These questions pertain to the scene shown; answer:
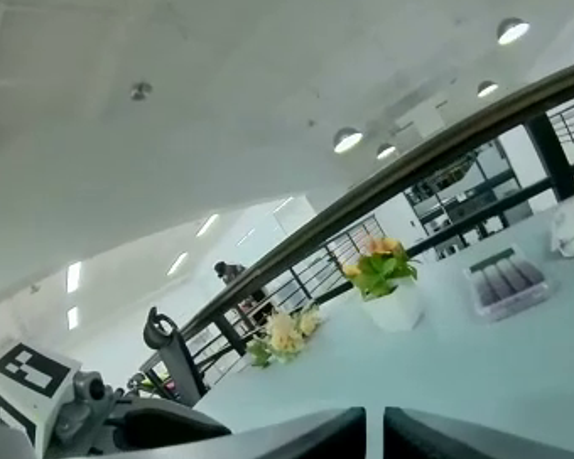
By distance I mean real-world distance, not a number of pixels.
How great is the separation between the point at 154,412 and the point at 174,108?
3.439 meters

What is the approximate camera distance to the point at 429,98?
491.0 cm

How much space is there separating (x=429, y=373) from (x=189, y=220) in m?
3.979

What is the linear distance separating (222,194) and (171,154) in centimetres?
111.1

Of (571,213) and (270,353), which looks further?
(270,353)

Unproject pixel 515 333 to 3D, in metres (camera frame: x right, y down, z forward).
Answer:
(0.216, 0.094, 0.166)

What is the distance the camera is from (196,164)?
12.005ft

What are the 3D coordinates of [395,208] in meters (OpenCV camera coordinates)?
(2.863, -0.656, 6.545)

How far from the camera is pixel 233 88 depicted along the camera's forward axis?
336.5cm

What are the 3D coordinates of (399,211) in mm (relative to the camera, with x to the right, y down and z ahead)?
(2953, -568, 6510)

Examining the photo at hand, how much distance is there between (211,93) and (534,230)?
362.7cm

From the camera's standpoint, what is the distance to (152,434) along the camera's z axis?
7.39 inches

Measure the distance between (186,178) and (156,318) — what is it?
2.734m

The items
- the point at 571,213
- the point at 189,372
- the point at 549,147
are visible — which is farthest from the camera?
the point at 189,372

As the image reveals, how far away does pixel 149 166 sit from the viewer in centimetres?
310.7

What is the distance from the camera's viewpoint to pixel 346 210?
0.723m

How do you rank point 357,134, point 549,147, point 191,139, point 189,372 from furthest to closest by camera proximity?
1. point 357,134
2. point 191,139
3. point 189,372
4. point 549,147

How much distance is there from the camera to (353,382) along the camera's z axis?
0.292m

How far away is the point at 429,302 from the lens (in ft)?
1.168

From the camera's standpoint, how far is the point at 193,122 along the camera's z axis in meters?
3.311

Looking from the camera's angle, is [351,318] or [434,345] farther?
[351,318]

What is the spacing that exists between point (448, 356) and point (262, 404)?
1.163 ft

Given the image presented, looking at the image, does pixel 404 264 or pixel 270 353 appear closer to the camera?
pixel 404 264
